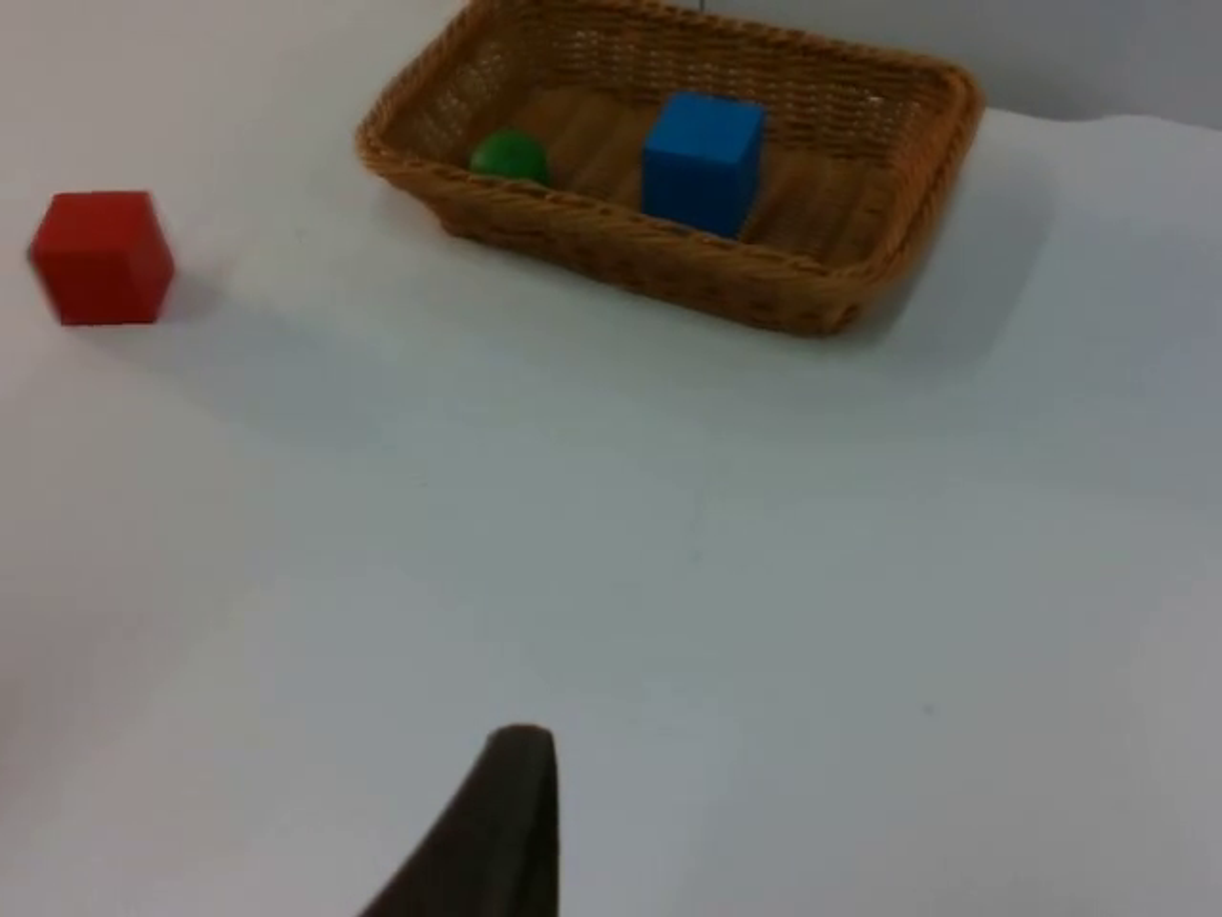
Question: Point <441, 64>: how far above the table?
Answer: It's 2.3 inches up.

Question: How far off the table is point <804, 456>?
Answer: Its height is 0.0 inches.

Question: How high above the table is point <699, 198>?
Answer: Its height is 1.7 inches.

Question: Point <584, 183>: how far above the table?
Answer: Its height is 0.6 inches.

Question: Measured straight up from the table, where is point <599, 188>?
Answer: Its height is 0.7 inches.

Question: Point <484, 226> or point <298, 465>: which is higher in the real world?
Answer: Point <484, 226> is higher.

